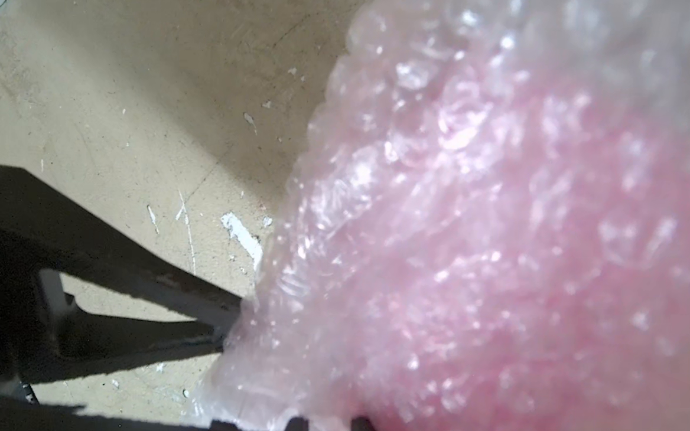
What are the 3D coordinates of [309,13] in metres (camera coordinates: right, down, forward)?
(-0.017, -0.088, 0.185)

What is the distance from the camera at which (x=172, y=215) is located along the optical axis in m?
0.23

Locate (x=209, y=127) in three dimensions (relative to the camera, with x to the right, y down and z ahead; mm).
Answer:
(-75, -45, 214)

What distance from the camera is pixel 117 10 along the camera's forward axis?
251mm

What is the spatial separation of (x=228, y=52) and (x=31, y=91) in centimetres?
20.9

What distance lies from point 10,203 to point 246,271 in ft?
0.40

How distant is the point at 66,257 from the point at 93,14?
242mm

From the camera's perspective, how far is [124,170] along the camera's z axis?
24.8 centimetres

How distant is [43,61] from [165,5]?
13.9 centimetres

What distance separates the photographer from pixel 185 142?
223 millimetres

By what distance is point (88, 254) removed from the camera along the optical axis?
95 mm

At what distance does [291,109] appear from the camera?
7.47 inches

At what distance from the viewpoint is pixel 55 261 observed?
9.3cm

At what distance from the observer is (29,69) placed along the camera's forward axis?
0.30m

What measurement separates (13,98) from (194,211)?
228 millimetres

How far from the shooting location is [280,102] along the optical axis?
19.3cm

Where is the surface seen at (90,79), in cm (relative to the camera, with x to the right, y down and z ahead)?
(-17.4, -8.7, 26.4)
